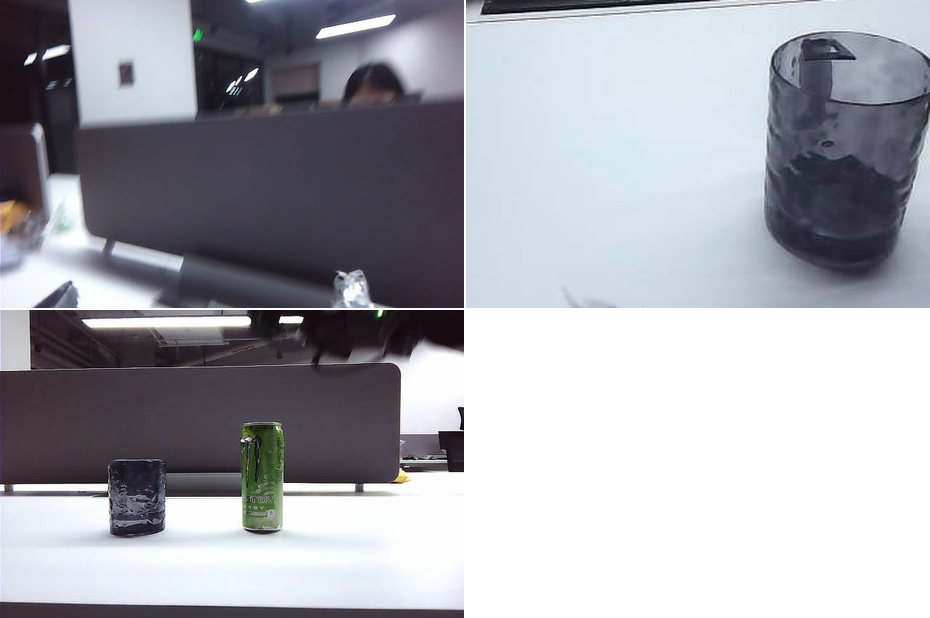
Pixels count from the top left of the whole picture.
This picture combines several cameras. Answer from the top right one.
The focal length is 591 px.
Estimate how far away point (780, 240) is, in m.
0.31
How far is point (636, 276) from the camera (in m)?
0.30
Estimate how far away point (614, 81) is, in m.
0.47
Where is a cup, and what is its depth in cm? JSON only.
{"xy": [850, 155], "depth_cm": 26.6}
